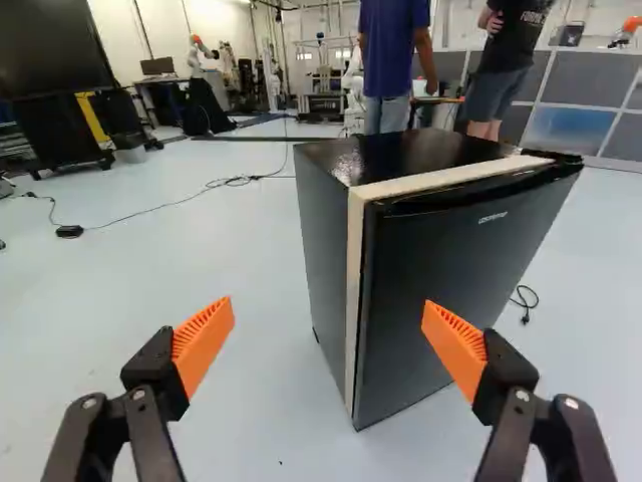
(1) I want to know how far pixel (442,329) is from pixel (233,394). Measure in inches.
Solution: 37.0 inches
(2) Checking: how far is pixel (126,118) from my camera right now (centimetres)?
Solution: 322.3 centimetres
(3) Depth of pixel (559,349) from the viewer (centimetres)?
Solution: 98.8 centimetres
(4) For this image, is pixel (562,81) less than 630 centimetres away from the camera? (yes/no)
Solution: yes
